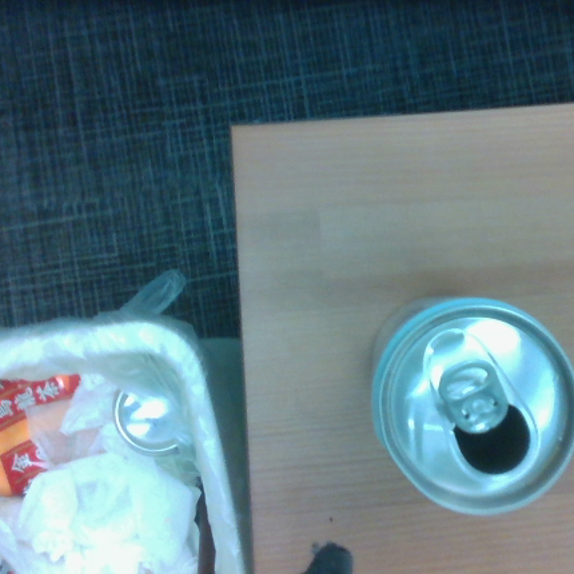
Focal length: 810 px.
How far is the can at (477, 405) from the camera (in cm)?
26.2
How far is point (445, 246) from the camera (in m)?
0.346
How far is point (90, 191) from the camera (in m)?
0.792
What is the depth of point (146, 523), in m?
0.507
